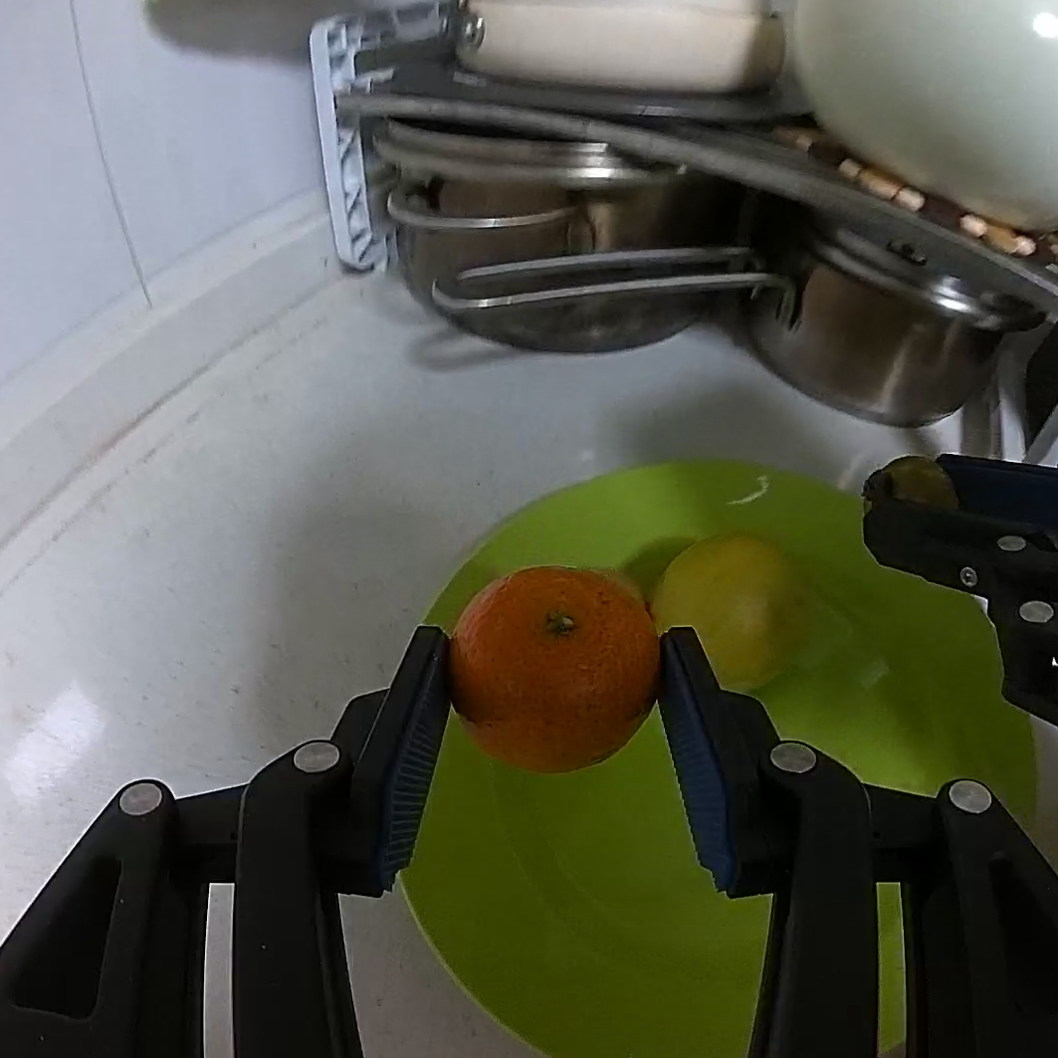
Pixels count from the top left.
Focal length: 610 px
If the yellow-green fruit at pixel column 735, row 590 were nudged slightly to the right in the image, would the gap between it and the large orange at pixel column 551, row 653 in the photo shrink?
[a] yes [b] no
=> b
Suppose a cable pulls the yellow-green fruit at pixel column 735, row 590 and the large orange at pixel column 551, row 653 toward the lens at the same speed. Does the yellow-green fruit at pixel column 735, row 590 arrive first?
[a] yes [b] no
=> b
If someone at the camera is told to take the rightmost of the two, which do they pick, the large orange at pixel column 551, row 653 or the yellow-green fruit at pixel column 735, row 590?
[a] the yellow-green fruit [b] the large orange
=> a
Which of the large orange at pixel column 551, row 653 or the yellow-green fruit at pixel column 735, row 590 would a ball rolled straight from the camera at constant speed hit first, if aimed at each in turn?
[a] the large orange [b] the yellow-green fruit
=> a
